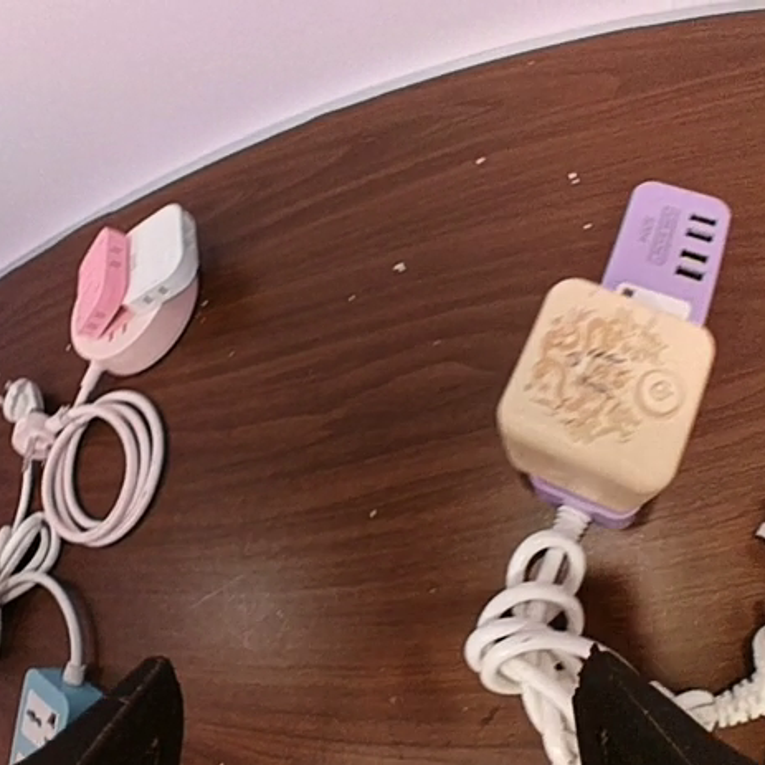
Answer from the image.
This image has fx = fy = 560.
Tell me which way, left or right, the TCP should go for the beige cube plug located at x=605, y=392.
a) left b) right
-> b
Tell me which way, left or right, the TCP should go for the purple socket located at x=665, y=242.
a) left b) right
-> b
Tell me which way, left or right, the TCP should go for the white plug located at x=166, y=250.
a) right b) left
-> b
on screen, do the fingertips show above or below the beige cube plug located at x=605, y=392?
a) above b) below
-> b
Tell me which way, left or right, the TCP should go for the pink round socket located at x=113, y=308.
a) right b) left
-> b
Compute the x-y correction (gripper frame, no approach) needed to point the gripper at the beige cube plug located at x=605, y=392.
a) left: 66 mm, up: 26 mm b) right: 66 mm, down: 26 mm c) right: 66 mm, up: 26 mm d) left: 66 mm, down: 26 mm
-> c
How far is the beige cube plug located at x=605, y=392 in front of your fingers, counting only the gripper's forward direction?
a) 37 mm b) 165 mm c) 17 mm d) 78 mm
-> d
